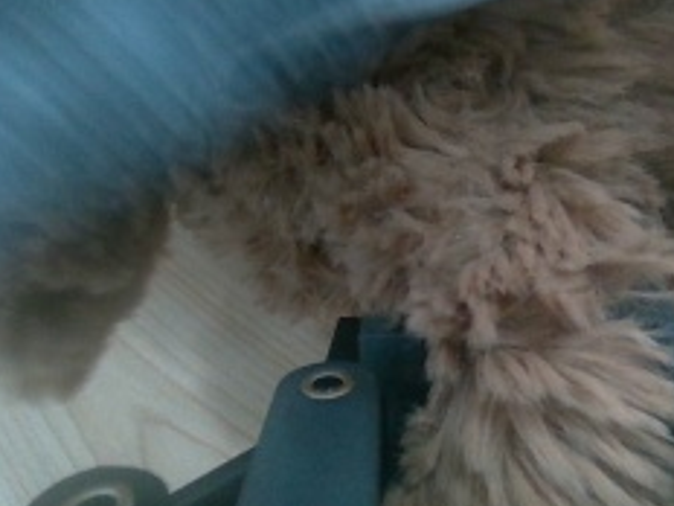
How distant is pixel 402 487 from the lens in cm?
7.1

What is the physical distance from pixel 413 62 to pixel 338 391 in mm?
45

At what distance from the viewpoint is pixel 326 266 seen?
8.9 cm

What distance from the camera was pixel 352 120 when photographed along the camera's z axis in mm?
85

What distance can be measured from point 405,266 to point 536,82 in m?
0.030

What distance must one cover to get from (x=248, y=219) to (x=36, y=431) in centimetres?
10.3

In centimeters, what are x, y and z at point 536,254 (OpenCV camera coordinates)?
(2.4, 0.0, 7.4)

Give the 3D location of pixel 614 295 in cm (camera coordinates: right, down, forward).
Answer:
(3.5, 0.5, 7.4)

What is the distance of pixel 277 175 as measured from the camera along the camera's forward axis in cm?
9.2

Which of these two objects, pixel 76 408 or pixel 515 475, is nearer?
pixel 515 475

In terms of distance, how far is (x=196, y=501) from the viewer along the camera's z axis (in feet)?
0.213

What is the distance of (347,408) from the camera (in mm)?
69

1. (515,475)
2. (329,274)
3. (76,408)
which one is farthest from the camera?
(76,408)

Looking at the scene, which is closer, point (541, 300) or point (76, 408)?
point (541, 300)

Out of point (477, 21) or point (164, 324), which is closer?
point (477, 21)

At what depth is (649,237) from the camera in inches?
2.99

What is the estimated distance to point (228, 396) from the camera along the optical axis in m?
0.161

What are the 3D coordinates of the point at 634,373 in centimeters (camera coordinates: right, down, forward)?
(3.4, 1.4, 6.8)

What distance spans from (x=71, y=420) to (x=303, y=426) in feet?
0.390

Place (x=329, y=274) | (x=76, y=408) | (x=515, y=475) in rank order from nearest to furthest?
(x=515, y=475)
(x=329, y=274)
(x=76, y=408)

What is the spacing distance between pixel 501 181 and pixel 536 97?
13 millimetres

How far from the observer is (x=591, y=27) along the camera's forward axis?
0.078 m

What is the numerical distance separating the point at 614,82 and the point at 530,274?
0.095 feet
